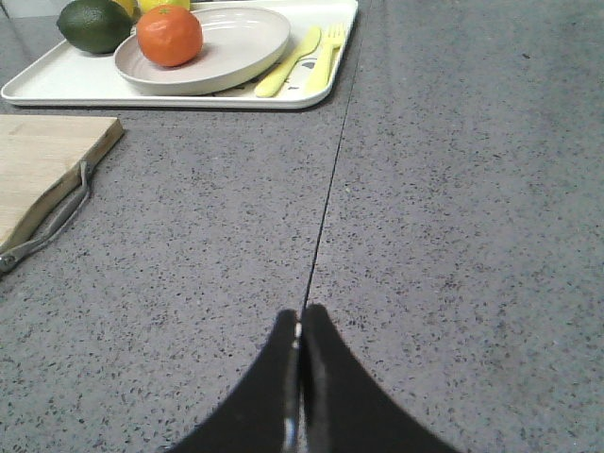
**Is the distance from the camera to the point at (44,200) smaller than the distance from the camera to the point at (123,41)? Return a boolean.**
True

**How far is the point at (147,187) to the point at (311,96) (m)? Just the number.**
0.171

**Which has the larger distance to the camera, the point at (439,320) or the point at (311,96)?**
point at (311,96)

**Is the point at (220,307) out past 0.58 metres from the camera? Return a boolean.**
False

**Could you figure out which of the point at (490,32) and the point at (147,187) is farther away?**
point at (490,32)

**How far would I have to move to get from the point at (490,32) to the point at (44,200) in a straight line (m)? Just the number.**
0.486

